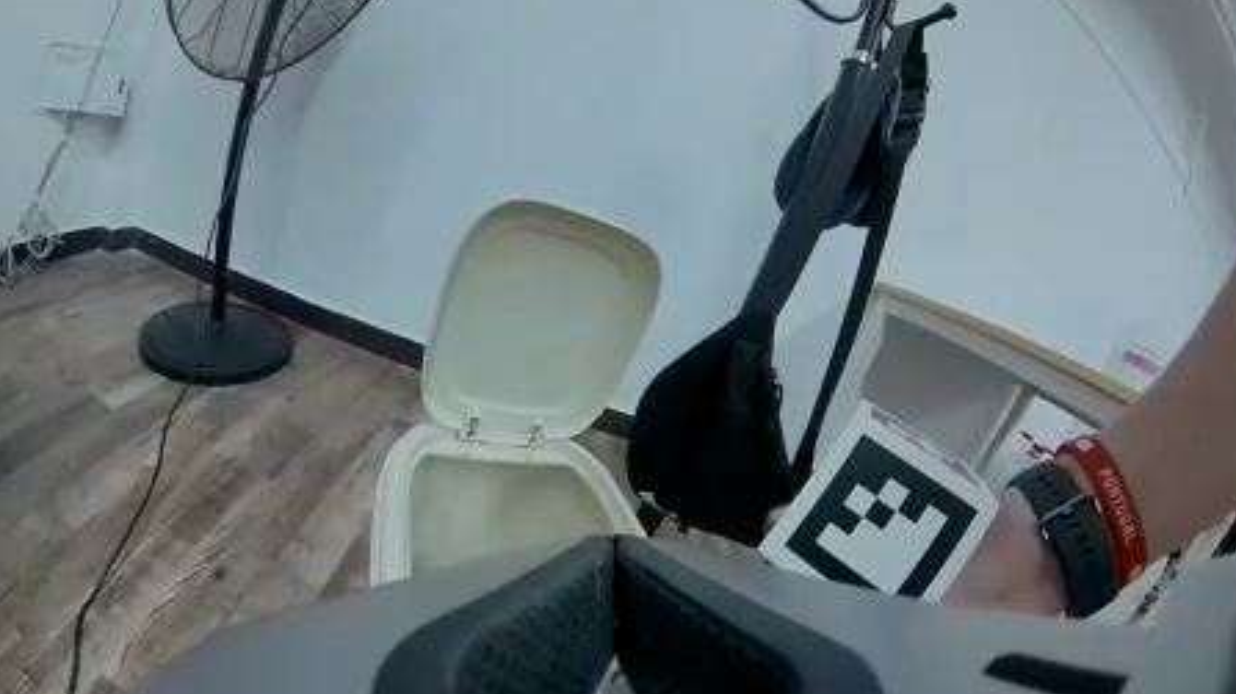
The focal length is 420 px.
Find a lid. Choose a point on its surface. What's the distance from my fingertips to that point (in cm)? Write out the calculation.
Where the fingertips would meet: at (648, 526), depth ~ 11.0 cm
Lid: at (548, 297), depth ~ 36.9 cm
Ahead = object depth - fingertip depth = 36.9 - 11.0 = 25.9 cm
Right of the fingertips ~ -7.1 cm
Down from the fingertips ~ -8.5 cm
Straight-line distance = sqrt(ahead**2 + right**2 + down**2) = sqrt(25.9**2 + (-7.1)**2 + (-8.5)**2) = 28.2 cm
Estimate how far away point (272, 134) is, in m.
1.027
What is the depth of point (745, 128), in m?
1.126
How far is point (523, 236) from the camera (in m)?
0.333
